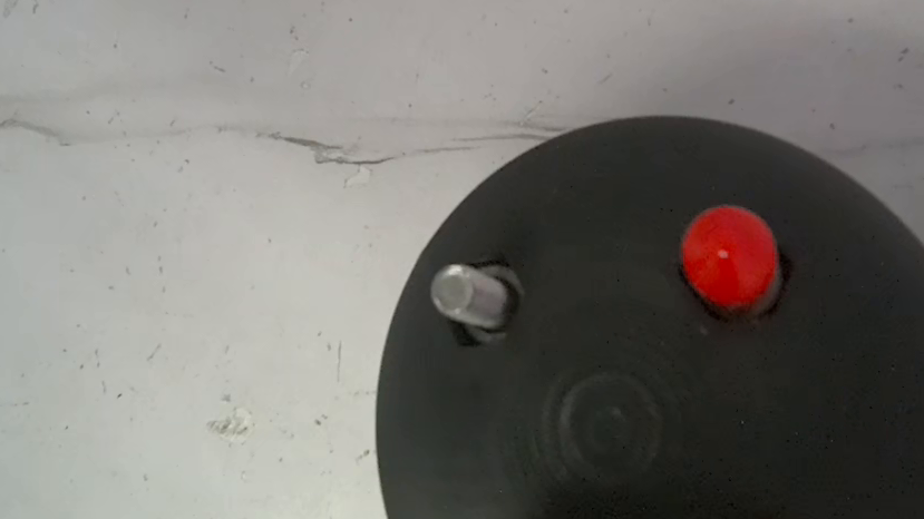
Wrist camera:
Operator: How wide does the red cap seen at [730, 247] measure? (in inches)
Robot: It measures about 0.5 inches.
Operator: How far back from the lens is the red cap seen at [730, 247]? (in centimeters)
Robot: Depth: 9.8 centimeters.
